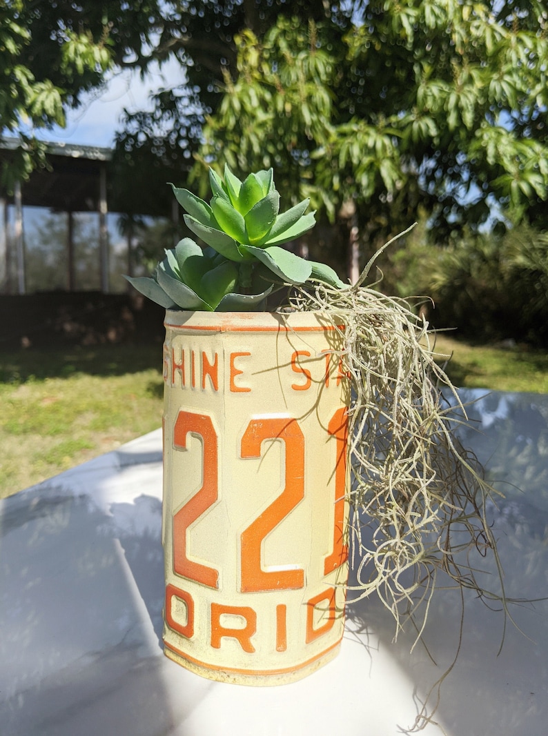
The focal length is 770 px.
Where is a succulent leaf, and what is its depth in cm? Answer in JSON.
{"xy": [282, 263], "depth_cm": 31.0}
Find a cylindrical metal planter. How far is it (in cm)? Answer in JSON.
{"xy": [254, 495], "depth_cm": 31.7}
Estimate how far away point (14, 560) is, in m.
0.423
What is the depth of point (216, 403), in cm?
31.6
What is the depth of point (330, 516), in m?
0.335
